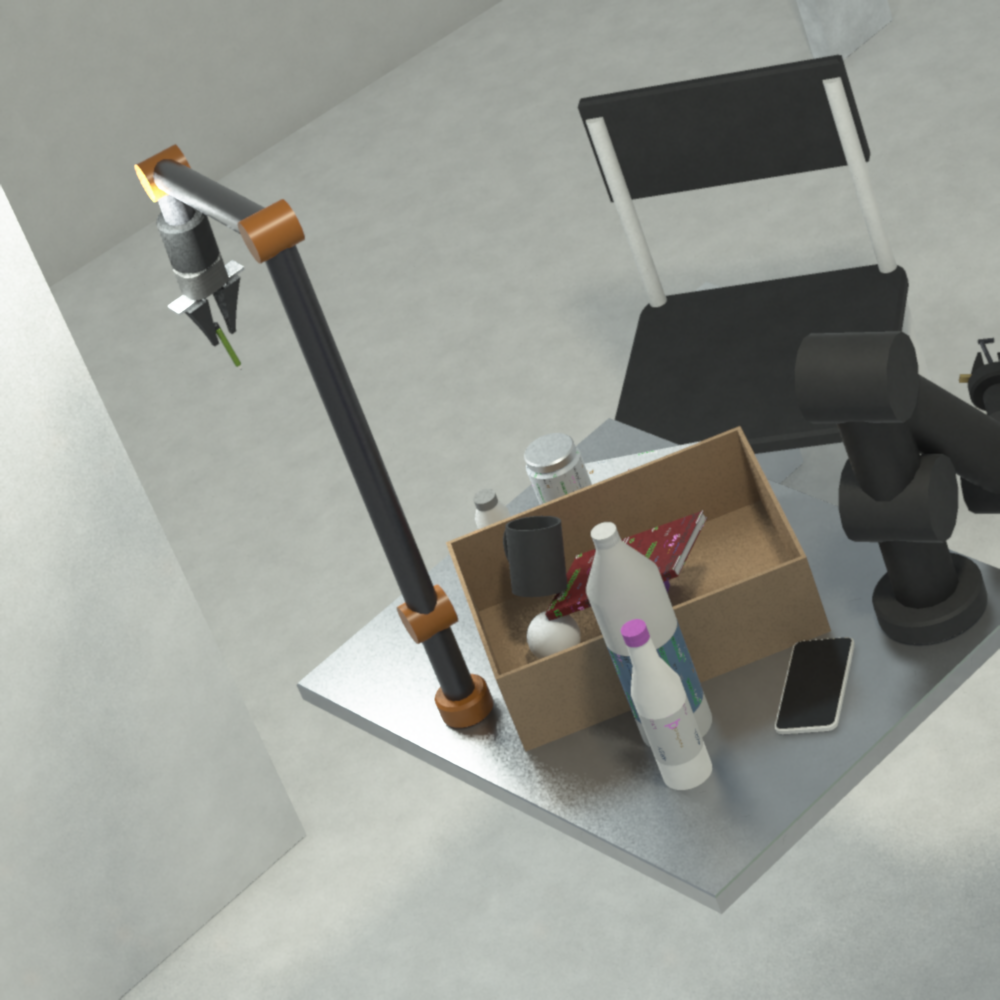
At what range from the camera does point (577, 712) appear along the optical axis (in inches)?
170.50

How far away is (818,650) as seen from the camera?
14.148ft

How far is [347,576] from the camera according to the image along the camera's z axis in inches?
245.11

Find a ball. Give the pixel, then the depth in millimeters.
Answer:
(552, 635), 4411 millimeters

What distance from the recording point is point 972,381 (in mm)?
4443

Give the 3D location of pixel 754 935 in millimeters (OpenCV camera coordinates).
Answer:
(372, 637, 5233)

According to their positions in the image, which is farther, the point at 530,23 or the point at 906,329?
the point at 530,23

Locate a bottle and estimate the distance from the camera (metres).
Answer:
[665,712], 4.132 metres

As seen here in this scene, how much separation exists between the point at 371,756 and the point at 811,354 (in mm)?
1922

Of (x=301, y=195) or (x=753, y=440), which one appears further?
(x=301, y=195)

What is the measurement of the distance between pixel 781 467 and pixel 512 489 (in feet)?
1.682

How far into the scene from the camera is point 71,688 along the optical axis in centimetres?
531.1

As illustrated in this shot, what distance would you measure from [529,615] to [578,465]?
20.2 centimetres

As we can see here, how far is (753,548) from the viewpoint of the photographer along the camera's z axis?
4.512 m

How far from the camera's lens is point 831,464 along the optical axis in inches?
238.17

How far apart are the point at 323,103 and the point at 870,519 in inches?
138.70

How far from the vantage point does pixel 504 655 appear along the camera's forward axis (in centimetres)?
449.9

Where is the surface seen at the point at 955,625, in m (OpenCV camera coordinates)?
(0.542, 0.149, 4.256)

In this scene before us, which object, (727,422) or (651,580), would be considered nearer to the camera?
(651,580)
